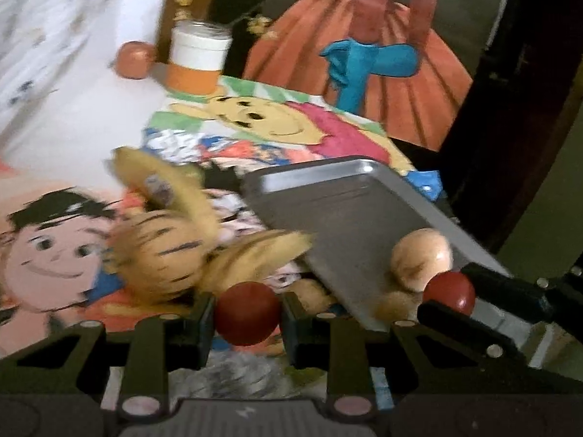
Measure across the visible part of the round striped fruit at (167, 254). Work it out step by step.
Physical span ≈ 5.1 cm
Endpoints: (115, 265), (203, 247)
Span in pixels = √((203 − 115)² + (265 − 247)²) = 90 px
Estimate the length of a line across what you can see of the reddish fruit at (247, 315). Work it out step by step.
Physical span ≈ 2.5 cm
Endpoints: (247, 282), (247, 345)
Span in pixels = 345 − 282 = 63 px
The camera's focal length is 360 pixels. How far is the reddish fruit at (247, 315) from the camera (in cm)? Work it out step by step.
Distance from the camera = focal length × physical span ÷ span in pixels = 360 × 2.5 ÷ 63 = 14.3 cm
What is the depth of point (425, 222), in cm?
35.8
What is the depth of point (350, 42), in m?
0.758
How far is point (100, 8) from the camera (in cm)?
35.2
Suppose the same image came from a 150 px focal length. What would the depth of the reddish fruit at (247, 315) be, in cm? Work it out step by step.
Distance from the camera = focal length × physical span ÷ span in pixels = 150 × 2.5 ÷ 63 = 6.0 cm
